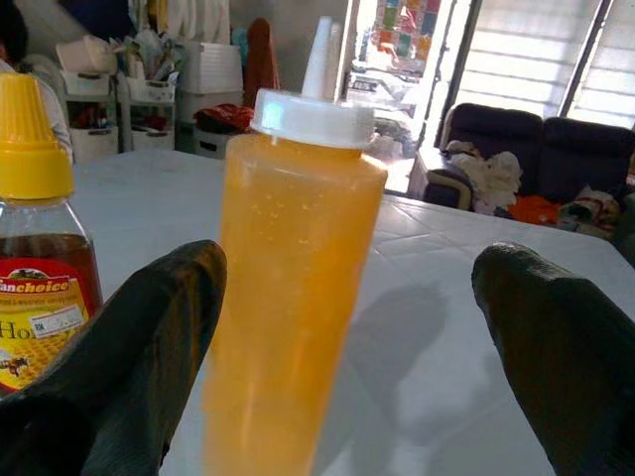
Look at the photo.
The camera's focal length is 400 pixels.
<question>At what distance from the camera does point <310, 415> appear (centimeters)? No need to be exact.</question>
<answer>17</answer>
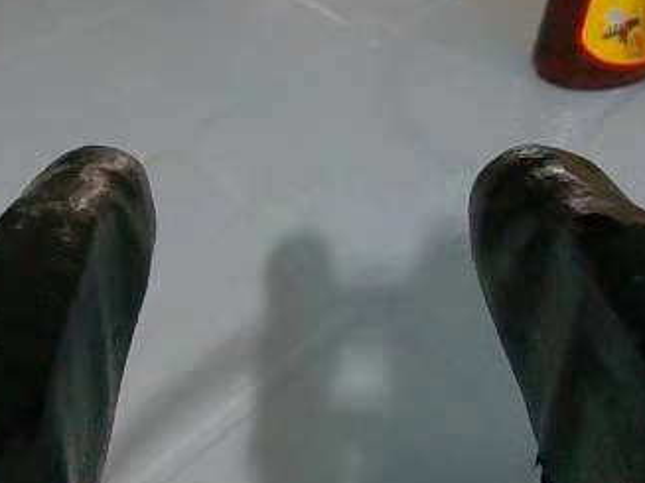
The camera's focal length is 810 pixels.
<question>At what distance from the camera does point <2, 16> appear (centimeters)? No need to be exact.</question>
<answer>39</answer>
